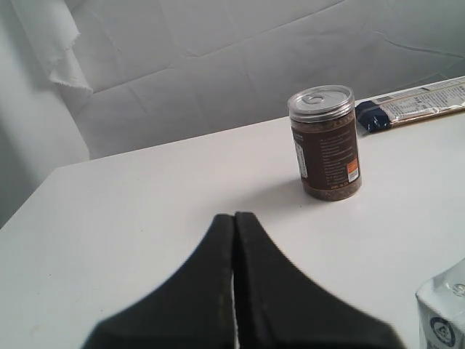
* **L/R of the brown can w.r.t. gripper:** right
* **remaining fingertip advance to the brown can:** 25.9 centimeters
